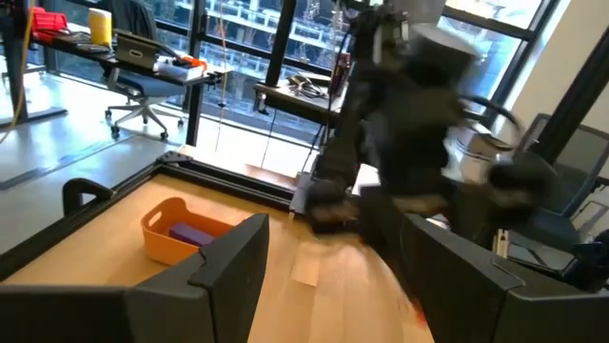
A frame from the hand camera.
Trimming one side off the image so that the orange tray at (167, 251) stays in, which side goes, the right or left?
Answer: right
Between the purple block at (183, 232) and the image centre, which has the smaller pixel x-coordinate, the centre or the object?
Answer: the object
